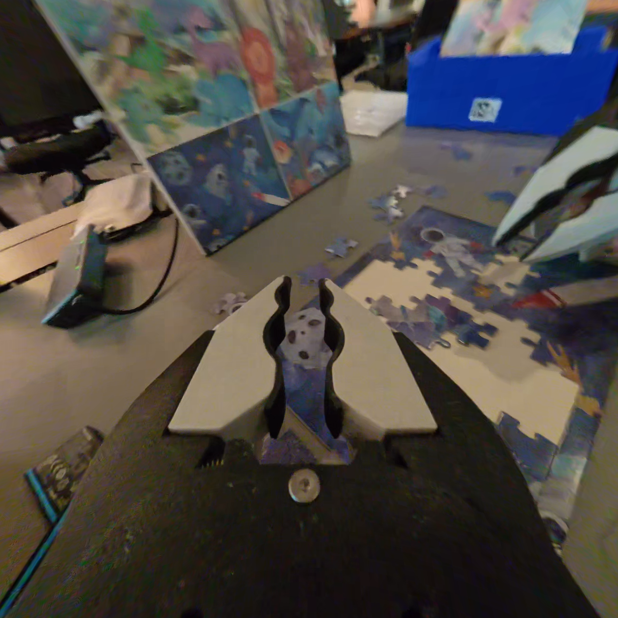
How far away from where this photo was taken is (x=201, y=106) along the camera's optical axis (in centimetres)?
27.1

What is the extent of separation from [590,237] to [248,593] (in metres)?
0.228

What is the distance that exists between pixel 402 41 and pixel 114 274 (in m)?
2.868

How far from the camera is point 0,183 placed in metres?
2.372

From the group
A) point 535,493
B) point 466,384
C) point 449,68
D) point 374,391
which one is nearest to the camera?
point 374,391

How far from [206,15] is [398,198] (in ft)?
0.925

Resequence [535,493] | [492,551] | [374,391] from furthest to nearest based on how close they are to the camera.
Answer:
[535,493] → [374,391] → [492,551]

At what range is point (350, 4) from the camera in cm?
207.9

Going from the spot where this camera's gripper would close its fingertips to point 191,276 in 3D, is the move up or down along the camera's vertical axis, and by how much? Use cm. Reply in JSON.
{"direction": "up", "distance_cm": 2.3}

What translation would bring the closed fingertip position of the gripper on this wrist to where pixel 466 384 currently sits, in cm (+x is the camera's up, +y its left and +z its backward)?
(-7.0, -11.6, -3.7)

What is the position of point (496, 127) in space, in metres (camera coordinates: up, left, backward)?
(0.322, -0.332, -0.461)

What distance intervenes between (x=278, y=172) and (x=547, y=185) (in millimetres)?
285

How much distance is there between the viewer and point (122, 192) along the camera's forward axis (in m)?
0.418

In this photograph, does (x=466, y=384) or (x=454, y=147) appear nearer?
(x=466, y=384)

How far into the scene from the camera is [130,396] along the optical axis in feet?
0.684

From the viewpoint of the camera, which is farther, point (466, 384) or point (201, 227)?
point (201, 227)

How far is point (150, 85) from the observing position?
239 millimetres

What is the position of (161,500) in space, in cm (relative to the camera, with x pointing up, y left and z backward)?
(-3.5, 2.7, -4.8)

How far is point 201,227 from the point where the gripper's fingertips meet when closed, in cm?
20.8

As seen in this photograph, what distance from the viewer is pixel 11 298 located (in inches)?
11.80

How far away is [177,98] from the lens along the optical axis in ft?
0.839

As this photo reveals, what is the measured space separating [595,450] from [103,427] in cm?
33.0

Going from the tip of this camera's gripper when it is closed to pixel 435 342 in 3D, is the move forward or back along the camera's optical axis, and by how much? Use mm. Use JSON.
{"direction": "forward", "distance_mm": 61}

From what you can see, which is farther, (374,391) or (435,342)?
(435,342)

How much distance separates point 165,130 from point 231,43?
123 millimetres

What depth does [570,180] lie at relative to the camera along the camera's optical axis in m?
0.176

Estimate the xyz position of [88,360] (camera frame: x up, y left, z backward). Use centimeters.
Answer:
(-4.7, 20.0, -23.5)
